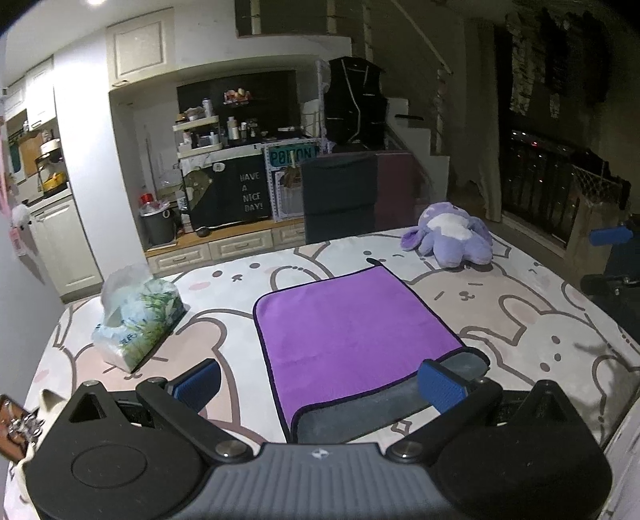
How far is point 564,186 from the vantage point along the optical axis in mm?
1885

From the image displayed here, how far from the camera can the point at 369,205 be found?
1.42 metres

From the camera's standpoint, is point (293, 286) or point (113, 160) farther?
point (113, 160)

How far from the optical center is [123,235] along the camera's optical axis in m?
1.82

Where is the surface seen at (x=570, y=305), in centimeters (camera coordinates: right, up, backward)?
(54.6, -2.9, -47.8)

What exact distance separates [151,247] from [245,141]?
1070 mm

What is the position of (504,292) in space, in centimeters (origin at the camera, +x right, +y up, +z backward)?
(38.4, -0.1, -53.5)

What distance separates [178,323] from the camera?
51.4cm

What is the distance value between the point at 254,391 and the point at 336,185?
3.638 feet

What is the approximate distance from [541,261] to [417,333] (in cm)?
236.2

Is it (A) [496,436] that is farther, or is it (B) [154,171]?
(B) [154,171]

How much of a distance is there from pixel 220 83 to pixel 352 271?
2.14 meters

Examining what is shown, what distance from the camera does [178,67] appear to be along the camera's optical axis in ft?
4.35

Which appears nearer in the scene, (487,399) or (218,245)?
(487,399)

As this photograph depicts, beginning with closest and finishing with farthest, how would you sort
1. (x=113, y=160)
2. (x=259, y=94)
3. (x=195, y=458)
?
(x=195, y=458) < (x=113, y=160) < (x=259, y=94)

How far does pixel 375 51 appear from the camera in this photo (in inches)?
64.63

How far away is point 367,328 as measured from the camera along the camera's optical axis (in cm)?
47.8

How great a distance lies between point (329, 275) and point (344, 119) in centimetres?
170.1

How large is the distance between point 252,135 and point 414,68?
1.40 m

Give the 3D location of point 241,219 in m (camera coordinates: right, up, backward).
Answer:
(-0.588, 0.551, -2.158)

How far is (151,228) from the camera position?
6.379 ft

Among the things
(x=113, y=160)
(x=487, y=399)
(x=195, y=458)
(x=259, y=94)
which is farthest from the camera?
(x=259, y=94)

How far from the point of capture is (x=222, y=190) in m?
2.01
